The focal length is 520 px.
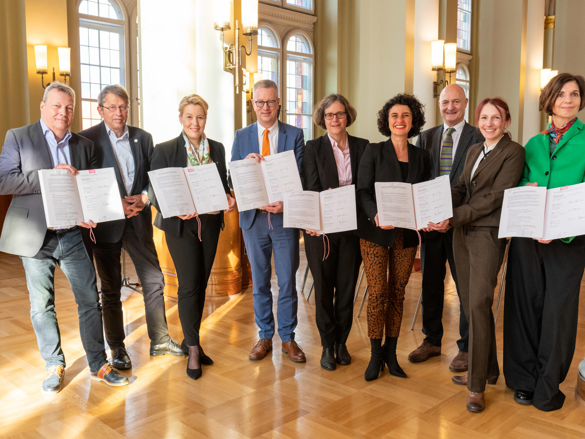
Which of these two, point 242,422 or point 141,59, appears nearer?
point 242,422

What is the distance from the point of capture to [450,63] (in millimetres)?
7657

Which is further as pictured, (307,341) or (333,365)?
(307,341)

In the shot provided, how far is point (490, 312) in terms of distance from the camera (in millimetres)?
2653

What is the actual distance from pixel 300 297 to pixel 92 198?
2724mm

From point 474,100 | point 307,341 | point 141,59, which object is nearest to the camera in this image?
point 307,341

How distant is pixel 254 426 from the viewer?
2514 mm

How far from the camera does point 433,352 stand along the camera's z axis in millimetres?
3432

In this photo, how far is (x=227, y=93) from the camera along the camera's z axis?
17.5 feet

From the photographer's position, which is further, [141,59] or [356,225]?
[141,59]

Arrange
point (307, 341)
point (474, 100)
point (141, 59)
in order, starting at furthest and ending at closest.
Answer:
1. point (474, 100)
2. point (141, 59)
3. point (307, 341)

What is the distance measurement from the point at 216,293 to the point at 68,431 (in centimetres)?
268

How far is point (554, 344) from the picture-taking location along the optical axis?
257 cm

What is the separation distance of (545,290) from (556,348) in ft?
0.95

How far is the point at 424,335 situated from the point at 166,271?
2645mm

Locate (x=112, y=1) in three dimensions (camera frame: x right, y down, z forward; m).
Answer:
(-2.98, -3.60, 8.70)

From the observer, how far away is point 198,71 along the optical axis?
531 centimetres

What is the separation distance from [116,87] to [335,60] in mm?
8551

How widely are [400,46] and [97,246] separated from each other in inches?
164

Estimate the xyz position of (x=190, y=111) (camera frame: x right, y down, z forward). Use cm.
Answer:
(-59, -63, 305)

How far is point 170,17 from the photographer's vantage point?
504cm

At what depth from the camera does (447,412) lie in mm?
2640

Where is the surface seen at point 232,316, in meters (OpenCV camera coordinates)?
(-0.51, 0.83, 4.44)
